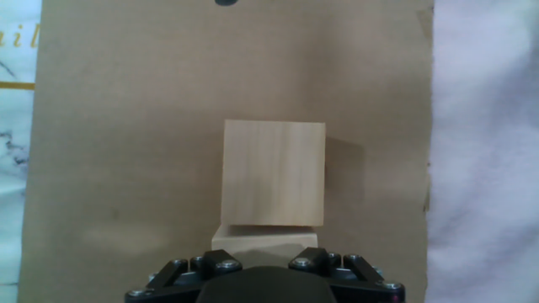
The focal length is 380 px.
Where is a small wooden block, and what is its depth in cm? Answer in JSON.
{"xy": [274, 150], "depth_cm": 21.7}
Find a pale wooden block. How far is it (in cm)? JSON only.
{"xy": [263, 245], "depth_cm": 18.2}
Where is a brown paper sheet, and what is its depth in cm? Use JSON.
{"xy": [157, 67], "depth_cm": 27.8}
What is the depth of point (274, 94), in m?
0.282
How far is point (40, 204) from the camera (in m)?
0.271
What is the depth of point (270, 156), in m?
0.215
